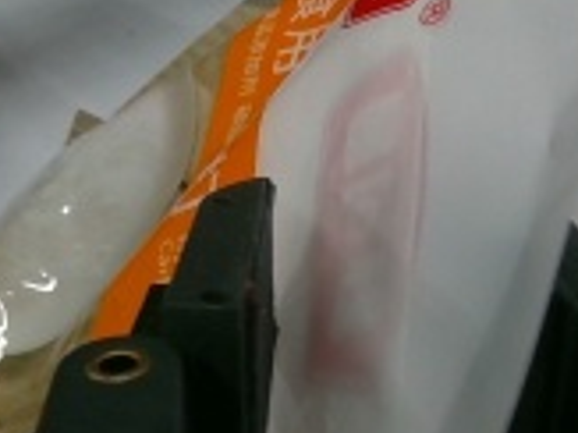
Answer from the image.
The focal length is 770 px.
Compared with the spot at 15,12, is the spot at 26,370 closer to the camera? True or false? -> True
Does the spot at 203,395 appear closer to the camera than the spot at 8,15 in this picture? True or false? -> True
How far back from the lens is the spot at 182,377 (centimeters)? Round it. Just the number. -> 7
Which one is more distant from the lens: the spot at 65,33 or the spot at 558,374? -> spot at 65,33
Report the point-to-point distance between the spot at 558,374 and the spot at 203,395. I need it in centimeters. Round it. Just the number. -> 4
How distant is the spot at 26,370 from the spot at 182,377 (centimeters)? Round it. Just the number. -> 13
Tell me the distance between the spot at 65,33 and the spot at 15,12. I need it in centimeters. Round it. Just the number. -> 5
